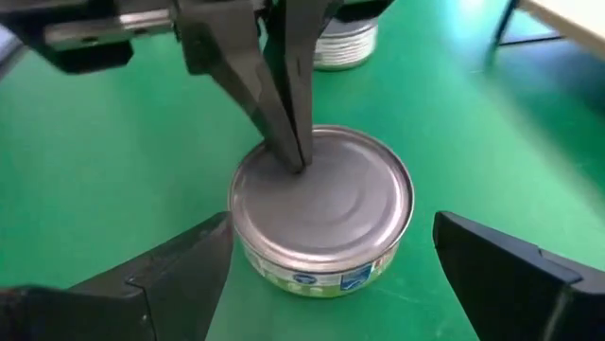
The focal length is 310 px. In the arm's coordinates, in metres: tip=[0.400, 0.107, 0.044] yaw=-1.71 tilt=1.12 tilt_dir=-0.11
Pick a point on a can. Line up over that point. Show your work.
Can: pixel (321, 210)
Where the gripper would land: (334, 251)
Offset right in the image ≈ -0.005 m
Offset up in the image ≈ 0.021 m
Image right, in the arm's axes = (cos(yaw), sin(yaw)) = (cos(-1.71), sin(-1.71)) = (-0.139, -0.990)
Image up, in the arm's axes = (-sin(yaw), cos(yaw)) = (0.990, -0.139)
Move = offset right × image right + offset up × image up = -0.005 × (-0.139, -0.990) + 0.021 × (0.990, -0.139) = (0.021, 0.002) m
New position = tip + move = (0.400, 0.107) + (0.021, 0.002) = (0.421, 0.109) m
Distance to move = √(0.021² + 0.002²) = 0.021 m
Already lined up (within 0.02 m)? 0.021 ≥ 0.02, so no
